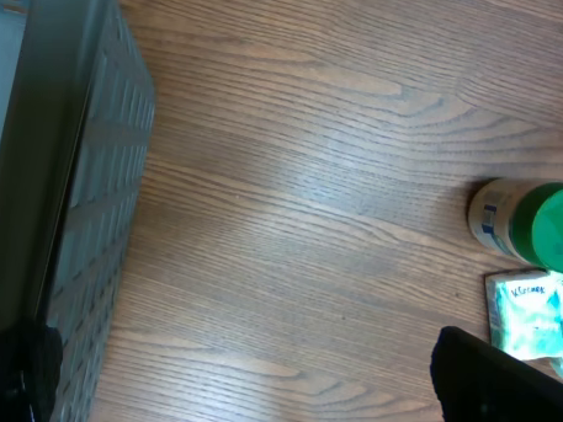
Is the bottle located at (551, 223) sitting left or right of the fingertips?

Right.

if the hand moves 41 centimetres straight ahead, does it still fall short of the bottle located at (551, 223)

No.

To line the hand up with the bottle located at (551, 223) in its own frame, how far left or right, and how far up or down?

Right 22.3 centimetres / down 6.7 centimetres.

